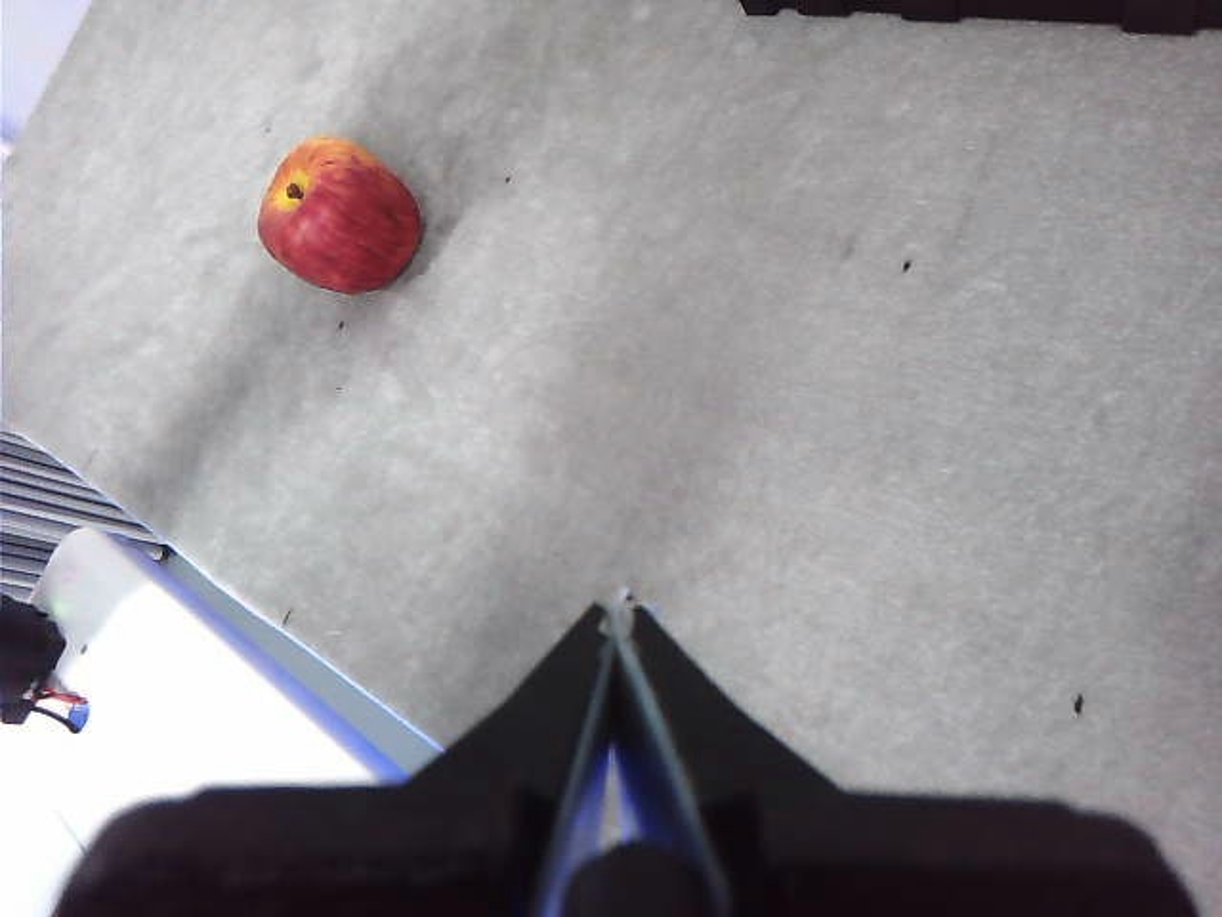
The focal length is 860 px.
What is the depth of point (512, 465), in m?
0.392
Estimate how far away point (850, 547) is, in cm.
31.2
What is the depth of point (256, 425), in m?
0.485
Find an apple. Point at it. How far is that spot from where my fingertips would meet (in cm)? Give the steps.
Where the fingertips would meet: pixel (625, 621), depth ~ 13.4 cm
Apple: pixel (337, 214), depth ~ 41.1 cm
Forward = object depth - fingertip depth = 41.1 - 13.4 = 27.7 cm
Right of the fingertips ~ -13.8 cm
Down from the fingertips ~ -14.1 cm
Distance = sqrt(forward**2 + right**2 + down**2) = sqrt(27.7**2 + (-13.8)**2 + (-14.1)**2) = 34.0 cm
